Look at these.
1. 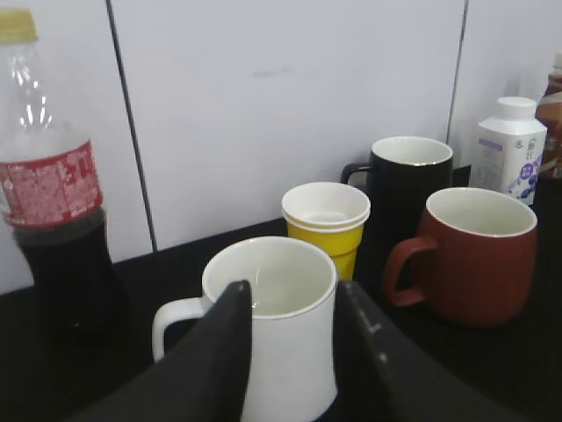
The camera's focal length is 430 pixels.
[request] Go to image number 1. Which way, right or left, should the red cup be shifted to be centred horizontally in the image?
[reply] Left
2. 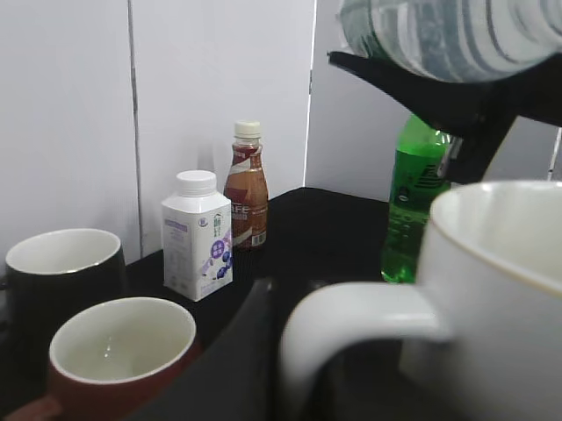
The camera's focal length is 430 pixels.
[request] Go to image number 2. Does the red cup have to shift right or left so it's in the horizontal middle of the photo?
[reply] Right
